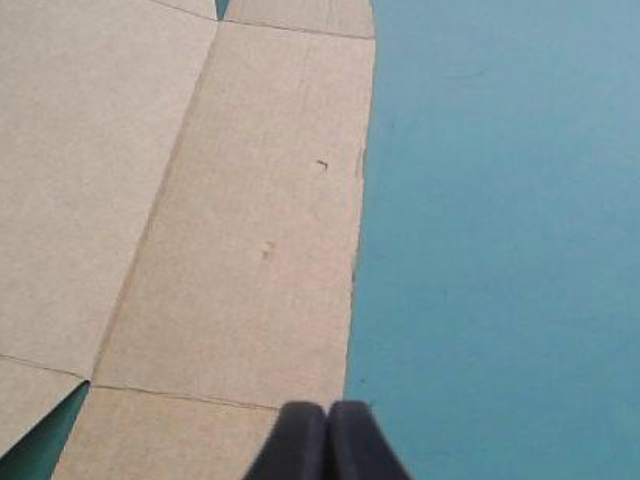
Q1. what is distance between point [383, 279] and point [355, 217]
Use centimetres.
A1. about 4.0 cm

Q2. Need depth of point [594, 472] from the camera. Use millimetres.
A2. about 294 mm

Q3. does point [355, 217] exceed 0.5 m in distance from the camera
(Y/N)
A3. N

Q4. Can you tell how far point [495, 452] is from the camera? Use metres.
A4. about 0.295 m

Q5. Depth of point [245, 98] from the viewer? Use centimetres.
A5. about 43.3 cm

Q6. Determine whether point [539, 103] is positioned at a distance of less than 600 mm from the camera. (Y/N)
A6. Y

